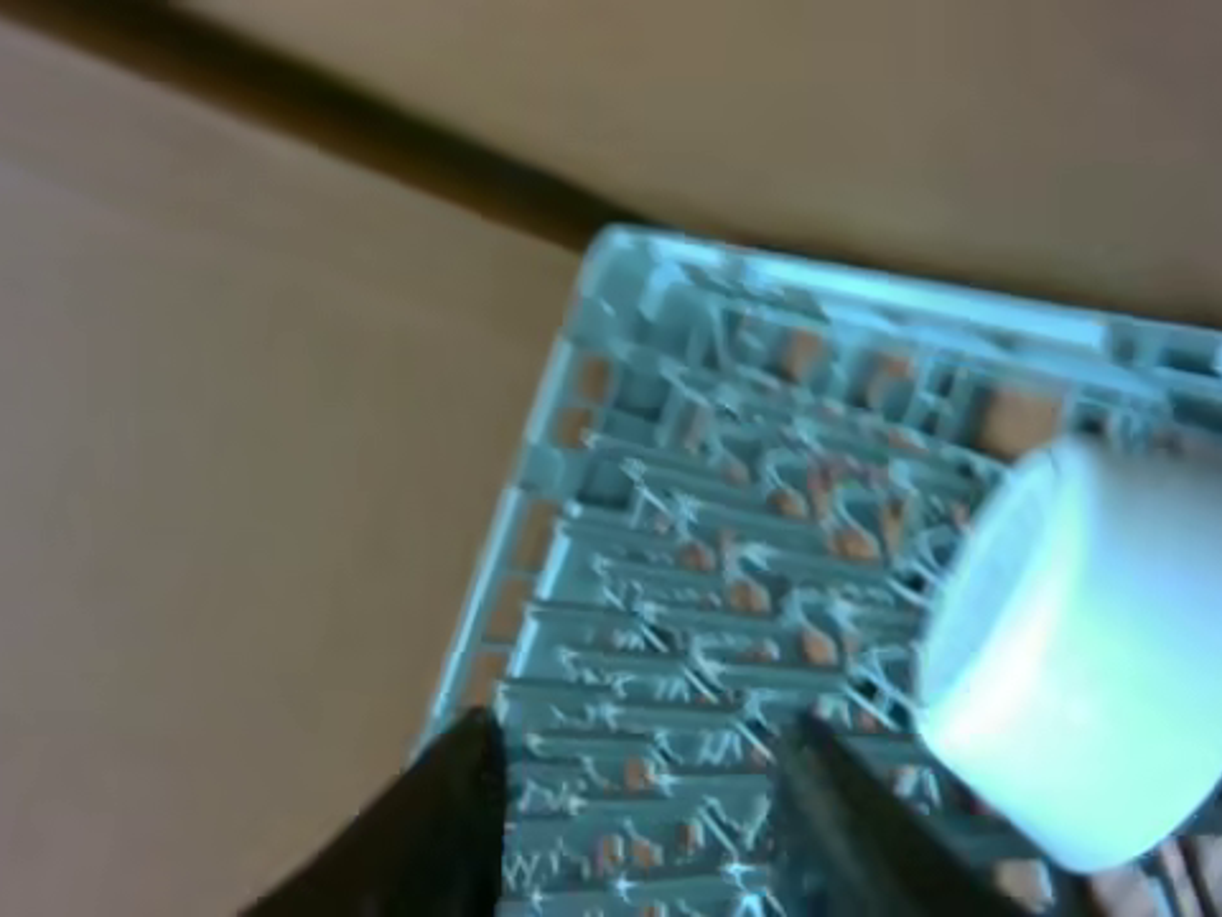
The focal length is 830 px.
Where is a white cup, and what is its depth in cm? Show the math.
Position in the image: (1111, 635)
Opposite edges: (1023, 831), (1187, 461)
Span in pixels = √((1187 − 1023)² + (831 − 461)²) = 405 px
Actual span ≈ 10.7 cm
Depth = focal length × actual span ÷ span in pixels = 830 × 10.7 ÷ 405 = 21.9 cm
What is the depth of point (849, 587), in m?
0.389
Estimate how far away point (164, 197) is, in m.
0.434
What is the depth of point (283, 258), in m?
0.470
